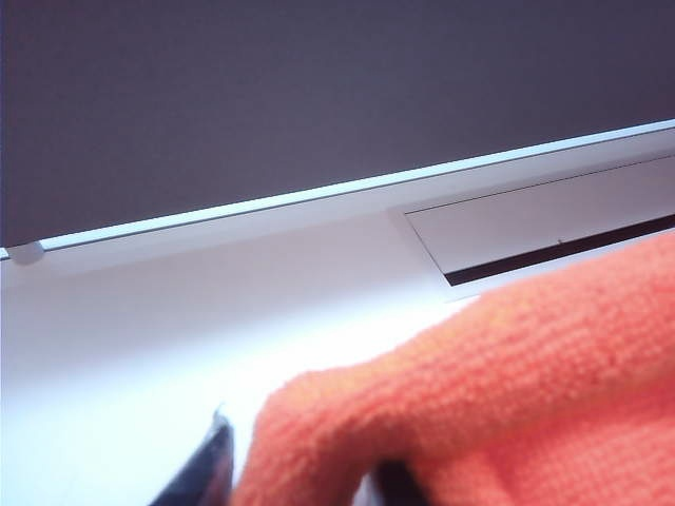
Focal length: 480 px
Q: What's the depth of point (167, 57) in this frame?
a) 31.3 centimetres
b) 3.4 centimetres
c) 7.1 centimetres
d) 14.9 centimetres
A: a
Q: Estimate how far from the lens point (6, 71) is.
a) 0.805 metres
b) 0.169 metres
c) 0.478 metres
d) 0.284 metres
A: d
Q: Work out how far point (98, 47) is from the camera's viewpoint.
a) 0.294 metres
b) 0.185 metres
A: a
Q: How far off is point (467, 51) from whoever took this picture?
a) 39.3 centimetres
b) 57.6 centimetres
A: a
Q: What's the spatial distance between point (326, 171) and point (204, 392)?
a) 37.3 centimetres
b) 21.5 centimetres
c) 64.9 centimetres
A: b
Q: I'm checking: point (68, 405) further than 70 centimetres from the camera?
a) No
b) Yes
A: a
